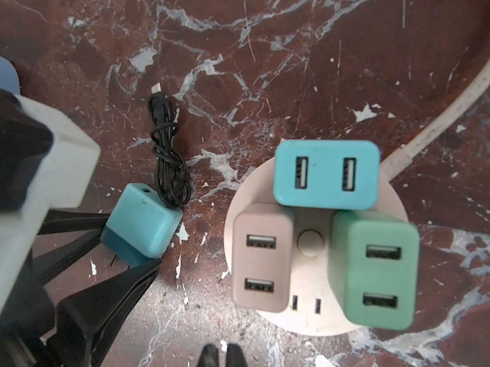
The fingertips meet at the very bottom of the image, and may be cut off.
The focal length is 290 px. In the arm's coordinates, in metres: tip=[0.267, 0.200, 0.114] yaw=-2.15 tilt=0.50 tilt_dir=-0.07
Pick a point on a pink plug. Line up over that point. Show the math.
Pink plug: at (262, 262)
Spot straight below the gripper: (240, 313)
Error right in the picture: about 0.010 m
Error up in the picture: about 0.023 m
Picture right, in the arm's axes = (cos(yaw), sin(yaw)) = (cos(-2.15), sin(-2.15)) = (-0.547, -0.837)
Picture up, in the arm's axes = (-sin(yaw), cos(yaw)) = (0.837, -0.547)
Move = error right * picture right + error up * picture up = 0.010 * (-0.547, -0.837) + 0.023 * (0.837, -0.547) = (0.014, -0.021) m
Target = tip + move = (0.267, 0.200) + (0.014, -0.021) = (0.281, 0.179) m
Distance to move = sqrt(0.014^2 + (-0.021)^2) = 0.025 m
Lined up already (within 0.02 m)? 0.025 >= 0.02, so no
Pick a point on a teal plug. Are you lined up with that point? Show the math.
Teal plug: at (325, 174)
Spot straight below the gripper: (240, 313)
Error right in the picture: about 0.035 m
Error up in the picture: about 0.058 m
Picture right, in the arm's axes = (cos(yaw), sin(yaw)) = (cos(-2.15), sin(-2.15)) = (-0.547, -0.837)
Picture up, in the arm's axes = (-sin(yaw), cos(yaw)) = (0.837, -0.547)
Move = error right * picture right + error up * picture up = 0.035 * (-0.547, -0.837) + 0.058 * (0.837, -0.547) = (0.029, -0.061) m
Target = tip + move = (0.267, 0.200) + (0.029, -0.061) = (0.296, 0.139) m
Distance to move = sqrt(0.029^2 + (-0.061)^2) = 0.068 m
Lined up (within 0.02 m)? 0.068 >= 0.02, so no
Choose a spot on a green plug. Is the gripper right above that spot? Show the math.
Green plug: at (379, 270)
Spot straight below the gripper: (240, 313)
Error right in the picture: about 0.055 m
Error up in the picture: about 0.023 m
Picture right, in the arm's axes = (cos(yaw), sin(yaw)) = (cos(-2.15), sin(-2.15)) = (-0.547, -0.837)
Picture up, in the arm's axes = (-sin(yaw), cos(yaw)) = (0.837, -0.547)
Move = error right * picture right + error up * picture up = 0.055 * (-0.547, -0.837) + 0.023 * (0.837, -0.547) = (-0.011, -0.059) m
Target = tip + move = (0.267, 0.200) + (-0.011, -0.059) = (0.256, 0.141) m
Distance to move = sqrt((-0.011)^2 + (-0.059)^2) = 0.060 m
Lined up (within 0.02 m)? 0.060 >= 0.02, so no
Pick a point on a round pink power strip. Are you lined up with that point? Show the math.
Round pink power strip: at (306, 319)
Spot straight below the gripper: (240, 313)
Error right in the picture: about 0.031 m
Error up in the picture: about -0.018 m
Picture right, in the arm's axes = (cos(yaw), sin(yaw)) = (cos(-2.15), sin(-2.15)) = (-0.547, -0.837)
Picture up, in the arm's axes = (-sin(yaw), cos(yaw)) = (0.837, -0.547)
Move = error right * picture right + error up * picture up = 0.031 * (-0.547, -0.837) + (-0.018) * (0.837, -0.547) = (-0.032, -0.016) m
Target = tip + move = (0.267, 0.200) + (-0.032, -0.016) = (0.235, 0.184) m
Distance to move = sqrt((-0.032)^2 + (-0.016)^2) = 0.036 m
Lined up (within 0.02 m)? 0.036 >= 0.02, so no
